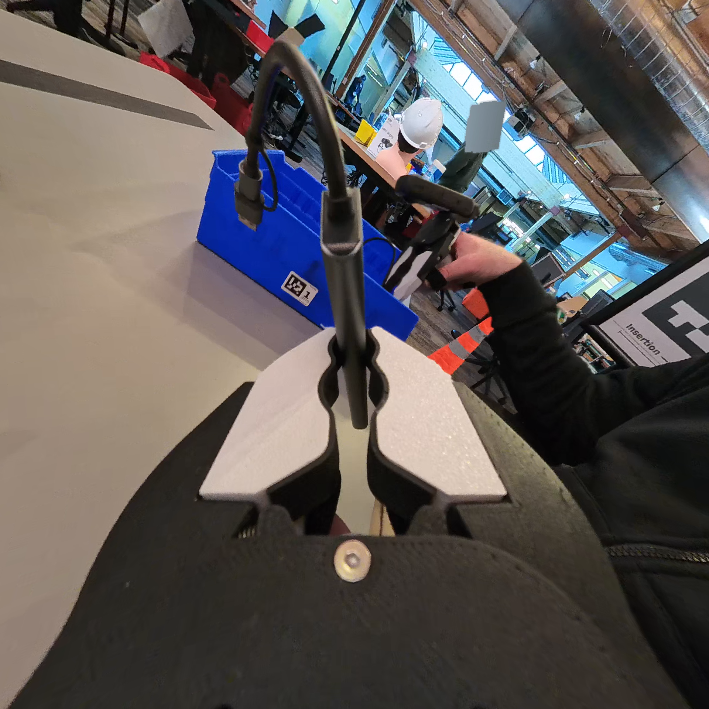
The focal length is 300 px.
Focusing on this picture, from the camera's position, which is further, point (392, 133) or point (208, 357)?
point (392, 133)

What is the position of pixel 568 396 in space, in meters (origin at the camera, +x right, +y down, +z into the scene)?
(0.298, 0.058, 0.415)

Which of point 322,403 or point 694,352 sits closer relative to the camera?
point 322,403

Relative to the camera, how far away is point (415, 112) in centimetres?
150.5

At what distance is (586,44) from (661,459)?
456.4cm

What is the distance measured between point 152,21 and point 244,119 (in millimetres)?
912

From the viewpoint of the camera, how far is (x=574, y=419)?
1.339 feet

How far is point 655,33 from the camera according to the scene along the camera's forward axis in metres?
2.453

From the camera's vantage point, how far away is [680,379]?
13.12 inches

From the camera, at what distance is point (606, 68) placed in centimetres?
294.4

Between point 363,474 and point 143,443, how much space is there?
185mm

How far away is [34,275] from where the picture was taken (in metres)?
0.218

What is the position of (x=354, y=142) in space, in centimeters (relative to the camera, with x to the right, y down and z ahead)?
(-0.1, -113.6, 159.4)

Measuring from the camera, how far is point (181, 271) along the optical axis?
12.30 inches

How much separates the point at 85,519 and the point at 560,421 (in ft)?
1.648

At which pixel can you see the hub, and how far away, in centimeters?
[343,307], 8.7 centimeters

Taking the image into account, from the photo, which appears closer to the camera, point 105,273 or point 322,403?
point 322,403

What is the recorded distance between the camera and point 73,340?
20.6 cm
